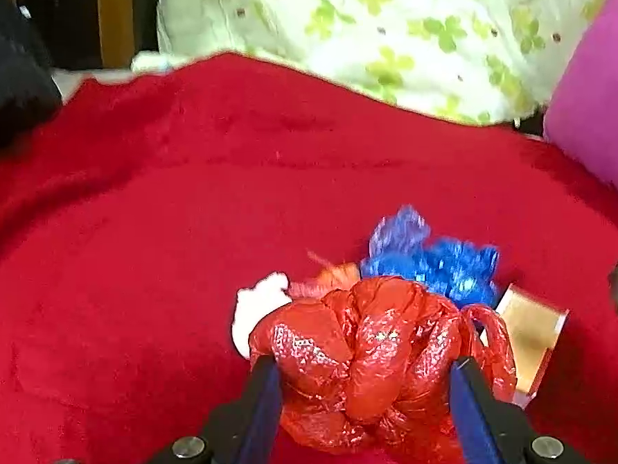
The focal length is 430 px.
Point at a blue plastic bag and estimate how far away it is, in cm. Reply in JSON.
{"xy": [432, 259], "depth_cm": 30.7}
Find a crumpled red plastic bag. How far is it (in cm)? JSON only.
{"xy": [370, 364], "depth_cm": 11.1}
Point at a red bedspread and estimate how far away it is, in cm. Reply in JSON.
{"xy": [38, 336], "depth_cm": 27.3}
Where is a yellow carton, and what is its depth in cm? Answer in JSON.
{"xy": [529, 336], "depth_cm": 24.9}
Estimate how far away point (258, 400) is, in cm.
9.4
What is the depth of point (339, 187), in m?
0.491
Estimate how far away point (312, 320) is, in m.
0.119
